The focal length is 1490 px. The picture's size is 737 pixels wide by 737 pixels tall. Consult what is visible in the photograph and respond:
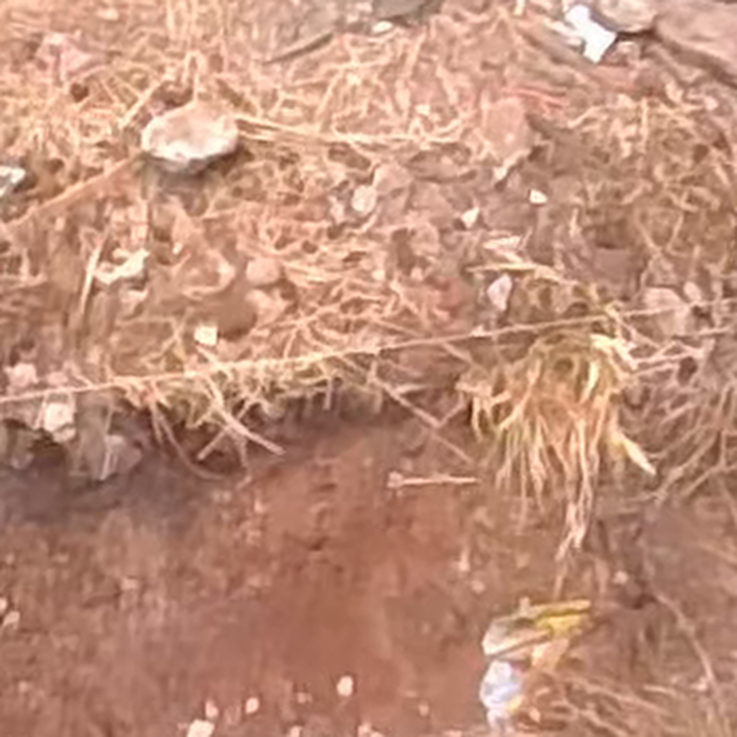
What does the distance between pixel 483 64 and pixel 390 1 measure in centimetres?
9.6

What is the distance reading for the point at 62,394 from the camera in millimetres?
1056

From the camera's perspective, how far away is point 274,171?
1.16m

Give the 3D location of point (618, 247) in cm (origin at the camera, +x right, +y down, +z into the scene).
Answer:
(19.7, -9.6, 116.9)

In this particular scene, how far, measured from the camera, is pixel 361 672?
1140 millimetres

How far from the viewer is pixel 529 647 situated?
108.7 centimetres

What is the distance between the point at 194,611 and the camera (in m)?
1.18

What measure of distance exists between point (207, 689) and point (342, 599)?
124 mm

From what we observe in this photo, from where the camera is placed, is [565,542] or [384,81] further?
[384,81]

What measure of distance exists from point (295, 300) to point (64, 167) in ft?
0.68

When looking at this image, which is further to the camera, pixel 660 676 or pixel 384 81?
pixel 384 81

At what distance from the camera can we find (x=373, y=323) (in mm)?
1111

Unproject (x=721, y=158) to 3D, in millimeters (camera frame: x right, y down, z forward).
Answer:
(292, -174, 1224)

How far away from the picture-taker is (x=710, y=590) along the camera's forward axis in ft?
3.69

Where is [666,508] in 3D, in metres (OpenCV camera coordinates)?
(0.224, 0.105, 1.131)

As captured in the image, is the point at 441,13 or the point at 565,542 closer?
the point at 565,542

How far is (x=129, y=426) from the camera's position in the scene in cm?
107.9

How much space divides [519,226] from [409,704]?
14.74 inches

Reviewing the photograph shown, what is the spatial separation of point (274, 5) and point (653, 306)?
1.329 feet

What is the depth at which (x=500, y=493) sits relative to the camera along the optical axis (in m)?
1.14

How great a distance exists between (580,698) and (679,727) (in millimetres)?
69
